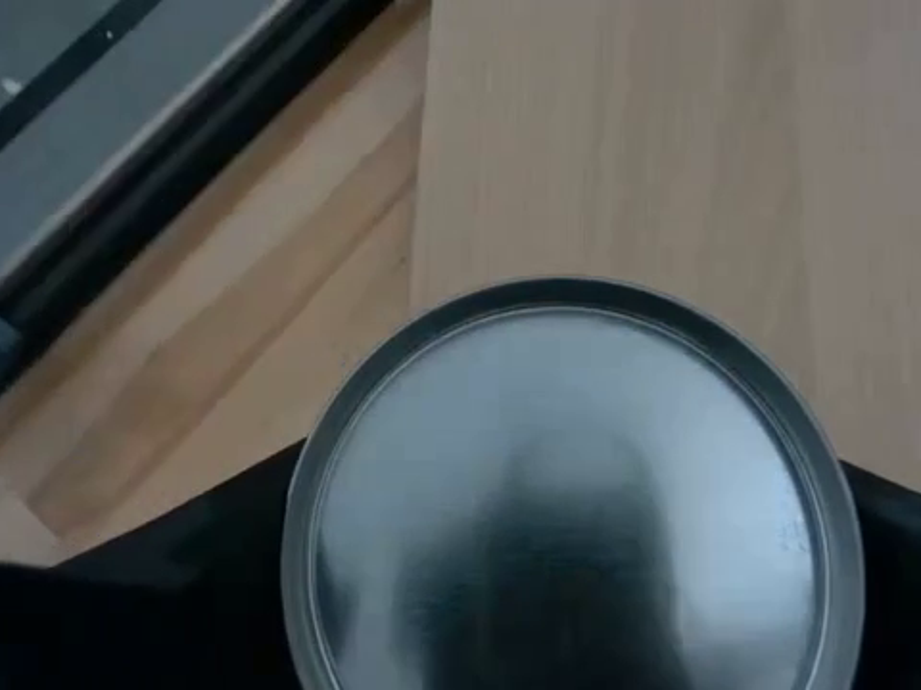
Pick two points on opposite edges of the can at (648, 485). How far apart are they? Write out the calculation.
True span ≈ 7.0 cm
Endpoints: (290, 485), (847, 485)
Span in pixels = 847 − 290 = 557 px
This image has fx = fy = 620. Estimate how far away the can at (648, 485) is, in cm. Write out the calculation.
Depth = focal length × true span ÷ span in pixels = 620 × 7.0 ÷ 557 = 7.8 cm
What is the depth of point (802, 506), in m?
0.080
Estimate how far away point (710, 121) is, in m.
0.206
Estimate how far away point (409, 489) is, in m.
0.082
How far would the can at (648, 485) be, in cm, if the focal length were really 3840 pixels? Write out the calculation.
Depth = focal length × true span ÷ span in pixels = 3840 × 7.0 ÷ 557 = 48.3 cm
